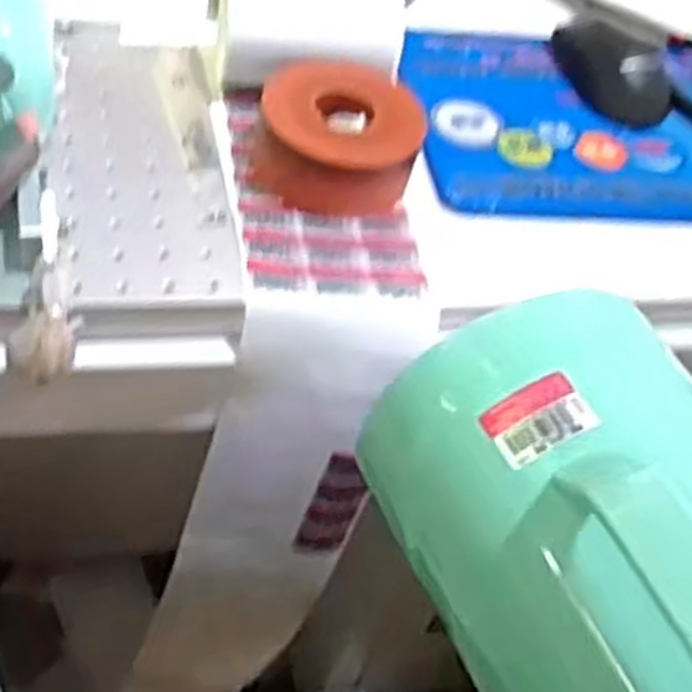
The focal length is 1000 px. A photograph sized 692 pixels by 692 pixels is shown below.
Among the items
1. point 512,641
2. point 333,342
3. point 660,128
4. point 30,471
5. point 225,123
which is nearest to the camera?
point 512,641

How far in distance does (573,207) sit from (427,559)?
32.4cm

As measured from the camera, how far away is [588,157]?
27.21 inches

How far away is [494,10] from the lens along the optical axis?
31.79 inches

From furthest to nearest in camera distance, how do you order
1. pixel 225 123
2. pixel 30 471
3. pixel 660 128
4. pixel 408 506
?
pixel 30 471 → pixel 660 128 → pixel 225 123 → pixel 408 506

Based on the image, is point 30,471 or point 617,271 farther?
point 30,471

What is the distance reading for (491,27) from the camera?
2.625 feet

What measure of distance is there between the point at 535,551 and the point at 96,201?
0.32 meters

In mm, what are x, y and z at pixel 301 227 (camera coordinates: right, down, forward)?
(-27, -70, 590)

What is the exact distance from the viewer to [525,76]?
744 mm

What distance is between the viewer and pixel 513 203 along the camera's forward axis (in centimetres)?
65.1

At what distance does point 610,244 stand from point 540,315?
0.843 feet

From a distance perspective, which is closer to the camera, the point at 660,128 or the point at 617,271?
the point at 617,271

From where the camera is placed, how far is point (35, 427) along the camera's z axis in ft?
1.85

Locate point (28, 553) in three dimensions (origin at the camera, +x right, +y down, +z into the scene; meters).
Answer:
(-0.381, 0.249, 1.182)

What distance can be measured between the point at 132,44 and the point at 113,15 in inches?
1.55

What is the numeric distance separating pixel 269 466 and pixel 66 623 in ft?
2.08

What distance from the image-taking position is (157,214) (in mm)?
569

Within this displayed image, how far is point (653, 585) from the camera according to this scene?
1.201ft

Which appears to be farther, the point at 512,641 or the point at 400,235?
the point at 400,235

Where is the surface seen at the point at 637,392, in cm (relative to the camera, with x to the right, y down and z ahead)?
(10.6, 1.6, 40.2)

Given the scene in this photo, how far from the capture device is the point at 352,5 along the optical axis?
2.192ft

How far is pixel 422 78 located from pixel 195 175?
206 millimetres
